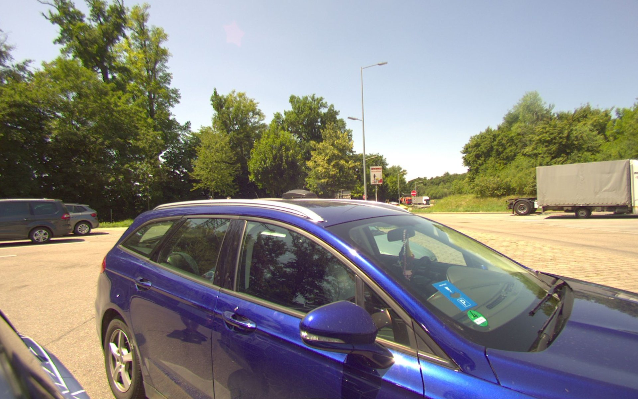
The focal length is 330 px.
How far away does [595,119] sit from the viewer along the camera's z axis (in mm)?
37748

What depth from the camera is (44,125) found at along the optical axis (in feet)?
83.9

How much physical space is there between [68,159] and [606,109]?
2191 inches

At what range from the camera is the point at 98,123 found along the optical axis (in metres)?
25.2

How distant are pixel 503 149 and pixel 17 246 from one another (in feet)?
165

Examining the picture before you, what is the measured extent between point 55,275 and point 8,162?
2014 cm

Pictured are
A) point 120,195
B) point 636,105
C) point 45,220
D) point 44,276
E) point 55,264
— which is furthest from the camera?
point 636,105

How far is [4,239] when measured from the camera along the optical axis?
1196cm

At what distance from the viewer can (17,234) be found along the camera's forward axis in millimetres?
12213

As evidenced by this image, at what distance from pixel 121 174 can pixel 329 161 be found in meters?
18.1

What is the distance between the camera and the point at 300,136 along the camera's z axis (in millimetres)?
72852

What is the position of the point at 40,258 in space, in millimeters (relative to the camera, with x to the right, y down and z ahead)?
(-7619, 1631, 9218)

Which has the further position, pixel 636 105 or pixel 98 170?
pixel 636 105

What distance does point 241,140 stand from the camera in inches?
1826

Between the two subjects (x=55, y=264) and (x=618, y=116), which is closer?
(x=55, y=264)

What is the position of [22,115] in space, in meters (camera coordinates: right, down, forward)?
(-19.14, -5.26, 21.74)

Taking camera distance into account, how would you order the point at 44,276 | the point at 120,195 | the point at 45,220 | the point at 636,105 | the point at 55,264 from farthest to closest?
the point at 636,105
the point at 120,195
the point at 45,220
the point at 55,264
the point at 44,276

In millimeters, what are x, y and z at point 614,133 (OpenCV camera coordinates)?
(32768, -6864, 36198)

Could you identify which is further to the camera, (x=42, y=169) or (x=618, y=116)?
(x=618, y=116)

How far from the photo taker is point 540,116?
42.6 metres

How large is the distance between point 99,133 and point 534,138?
4538 cm

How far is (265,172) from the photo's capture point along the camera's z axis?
34.6 m

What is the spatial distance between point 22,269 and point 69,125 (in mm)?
25080
